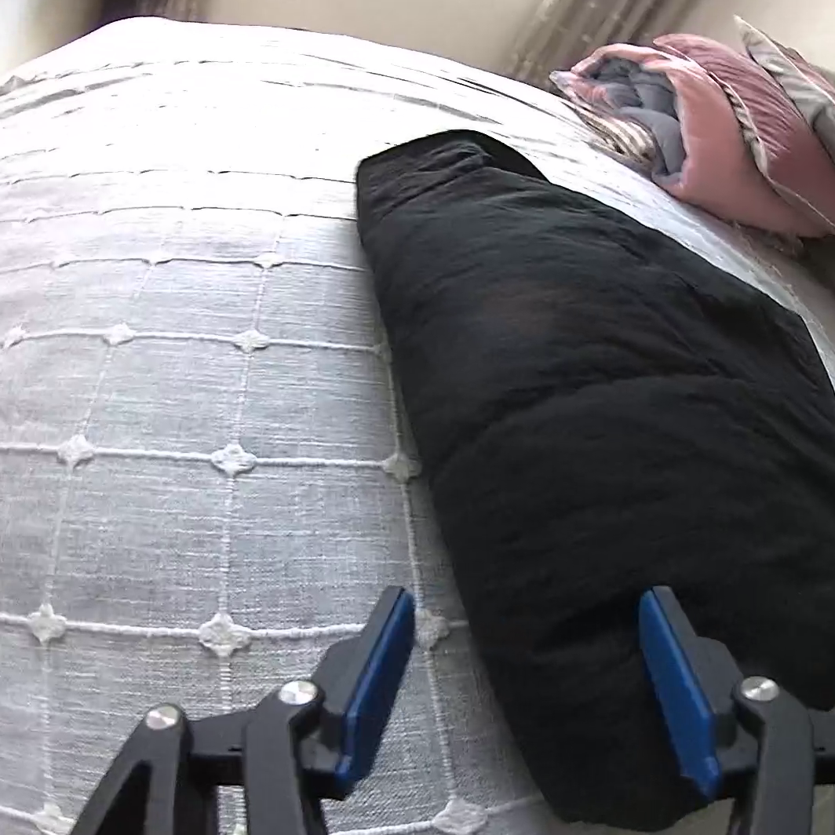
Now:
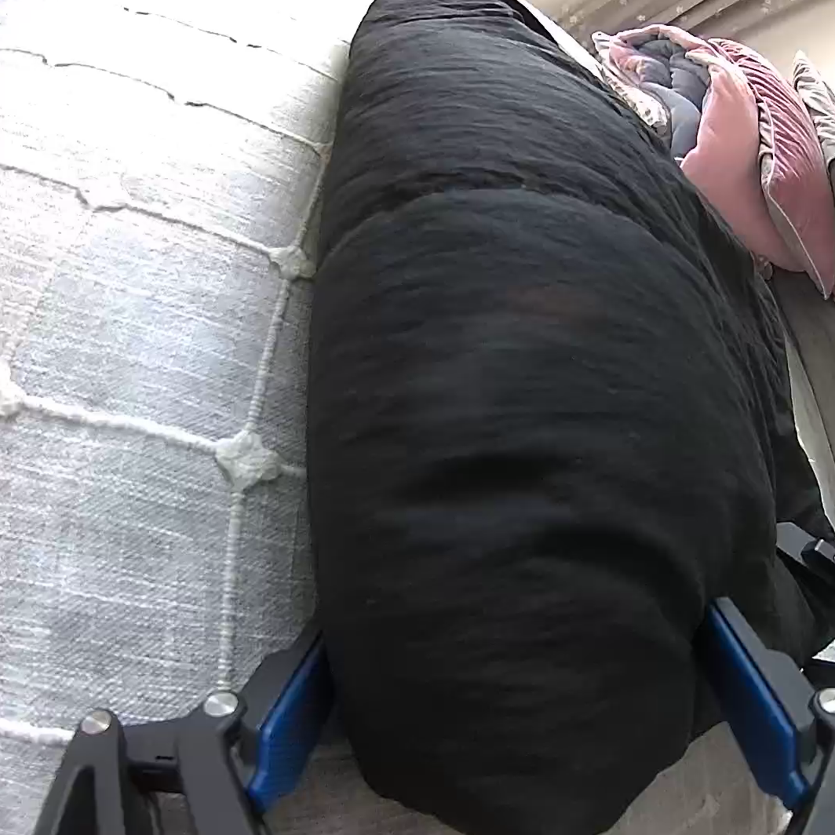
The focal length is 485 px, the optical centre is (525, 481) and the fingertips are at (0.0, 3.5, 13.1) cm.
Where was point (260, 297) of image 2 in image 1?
[390, 506]
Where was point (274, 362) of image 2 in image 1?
[418, 551]
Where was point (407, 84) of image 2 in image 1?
[433, 302]
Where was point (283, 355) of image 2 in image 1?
[423, 541]
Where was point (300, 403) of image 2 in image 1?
[446, 577]
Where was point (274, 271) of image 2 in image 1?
[391, 480]
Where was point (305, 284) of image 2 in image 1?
[418, 481]
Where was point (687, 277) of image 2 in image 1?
[699, 398]
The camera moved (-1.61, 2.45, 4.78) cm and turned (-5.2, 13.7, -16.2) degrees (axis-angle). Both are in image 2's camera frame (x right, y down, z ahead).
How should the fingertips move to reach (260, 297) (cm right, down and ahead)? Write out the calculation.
Same point in image 1: (390, 506)
Lens distortion: too large to triangulate
Depth by eye ≈ 11.3 cm
Right of the camera ≈ -7.3 cm
Down from the camera ≈ -5.1 cm
From the fingertips = (right, down, depth) - fingertips = (-7.3, -5.1, 11.3) - (0.0, 3.5, 13.1) = (-7.3, -8.6, -1.8) cm
Between the fingers? no
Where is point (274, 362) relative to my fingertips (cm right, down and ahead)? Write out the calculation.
Same point in image 1: (418, 551)
Lens distortion: too large to triangulate
Depth by eye ≈ 11.2 cm
Right of the camera ≈ -6.6 cm
Down from the camera ≈ -3.1 cm
From the fingertips = (right, down, depth) - fingertips = (-6.6, -3.1, 11.2) - (0.0, 3.5, 13.1) = (-6.6, -6.6, -1.9) cm
Between the fingers? no
